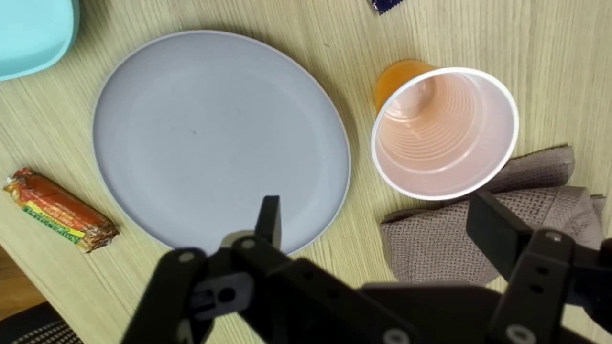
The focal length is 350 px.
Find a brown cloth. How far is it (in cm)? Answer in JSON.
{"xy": [440, 238], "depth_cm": 38.2}
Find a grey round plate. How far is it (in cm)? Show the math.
Position in the image: (220, 139)
Edges: (92, 139), (349, 145)
Span in pixels = sqrt((349 - 92)^2 + (145 - 139)^2) = 257 px
Real span ≈ 26.6 cm
Distance from the camera = focal length * real span / span in pixels = 350 * 26.6 / 257 = 36.2 cm
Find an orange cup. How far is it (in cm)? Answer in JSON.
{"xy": [401, 83], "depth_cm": 21.9}
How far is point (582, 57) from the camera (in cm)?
30.7
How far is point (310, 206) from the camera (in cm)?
39.6
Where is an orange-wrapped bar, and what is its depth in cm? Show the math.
Position in the image: (62, 210)
Edges: (48, 227), (71, 194)
Span in pixels = sqrt((71 - 48)^2 + (227 - 194)^2) = 40 px
Real span ≈ 4.4 cm
Distance from the camera = focal length * real span / span in pixels = 350 * 4.4 / 40 = 38.5 cm
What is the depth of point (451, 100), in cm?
30.1
